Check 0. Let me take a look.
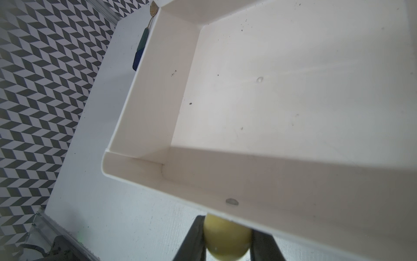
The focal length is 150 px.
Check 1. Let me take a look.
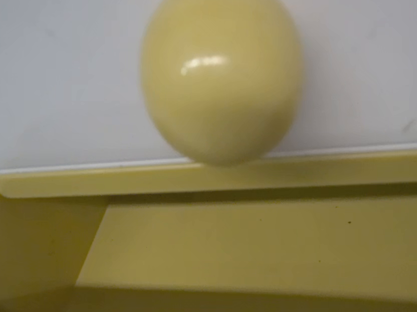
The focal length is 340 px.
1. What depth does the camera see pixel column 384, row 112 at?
About 7.2 cm
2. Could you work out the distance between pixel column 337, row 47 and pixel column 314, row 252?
About 9.8 cm
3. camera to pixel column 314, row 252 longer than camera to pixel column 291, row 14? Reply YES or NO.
YES
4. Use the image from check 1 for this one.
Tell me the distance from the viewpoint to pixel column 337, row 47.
About 6.6 cm
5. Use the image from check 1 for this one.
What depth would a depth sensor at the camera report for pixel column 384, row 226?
About 14.3 cm
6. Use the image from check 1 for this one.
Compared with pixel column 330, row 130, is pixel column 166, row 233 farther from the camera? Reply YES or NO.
YES
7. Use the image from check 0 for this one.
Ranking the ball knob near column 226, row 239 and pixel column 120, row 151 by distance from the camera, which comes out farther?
Pixel column 120, row 151
